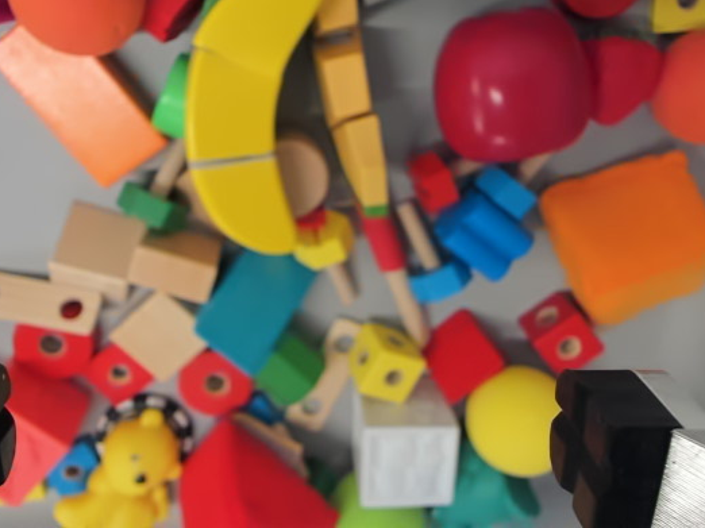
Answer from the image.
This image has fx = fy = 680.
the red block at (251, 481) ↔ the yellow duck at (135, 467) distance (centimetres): 7
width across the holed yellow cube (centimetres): 4
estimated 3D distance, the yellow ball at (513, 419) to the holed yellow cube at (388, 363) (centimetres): 8
